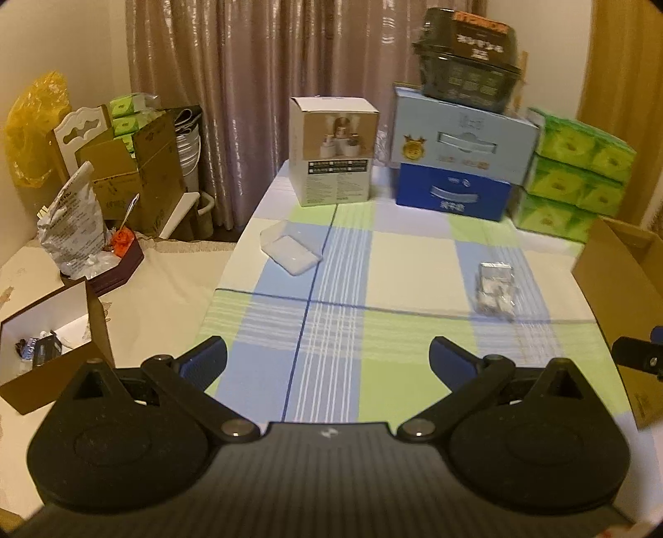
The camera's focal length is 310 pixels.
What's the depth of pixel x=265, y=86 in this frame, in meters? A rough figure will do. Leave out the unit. 1.34
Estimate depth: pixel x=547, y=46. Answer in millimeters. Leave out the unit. 600
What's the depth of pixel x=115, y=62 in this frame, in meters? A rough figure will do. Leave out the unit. 1.17
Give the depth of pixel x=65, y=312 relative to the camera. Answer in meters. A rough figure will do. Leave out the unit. 0.60
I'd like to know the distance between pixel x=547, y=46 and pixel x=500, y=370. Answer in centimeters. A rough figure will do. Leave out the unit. 109
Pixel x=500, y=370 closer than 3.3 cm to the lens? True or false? false
